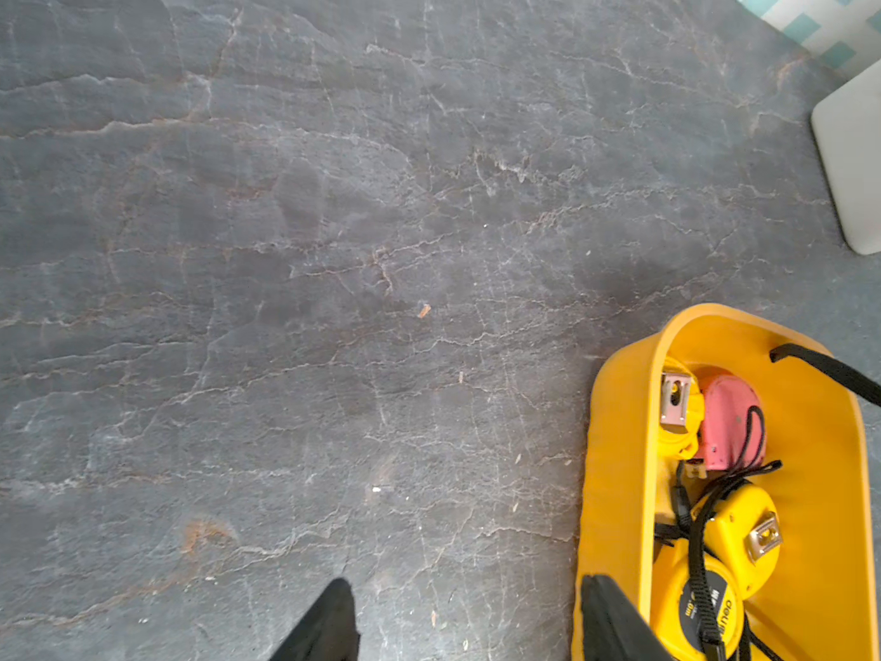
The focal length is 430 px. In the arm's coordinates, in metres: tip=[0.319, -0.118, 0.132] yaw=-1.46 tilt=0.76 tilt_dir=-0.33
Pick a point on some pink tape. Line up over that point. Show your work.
Pink tape: at (726, 411)
Where the gripper would land: (368, 527)
Gap right in the image ≈ 0.216 m
Gap up in the image ≈ 0.058 m
Image right, in the arm's axes = (cos(yaw), sin(yaw)) = (cos(-1.46), sin(-1.46)) = (0.111, -0.994)
Image up, in the arm's axes = (-sin(yaw), cos(yaw)) = (0.994, 0.111)
Move = gap right × image right + gap up × image up = 0.216 × (0.111, -0.994) + 0.058 × (0.994, 0.111) = (0.082, -0.208) m
Target = tip + move = (0.319, -0.118) + (0.082, -0.208) = (0.401, -0.326) m
Distance to move = √(0.082² + (-0.208)²) = 0.224 m
Already lined up (within 0.02 m)? 0.224 ≥ 0.02, so no
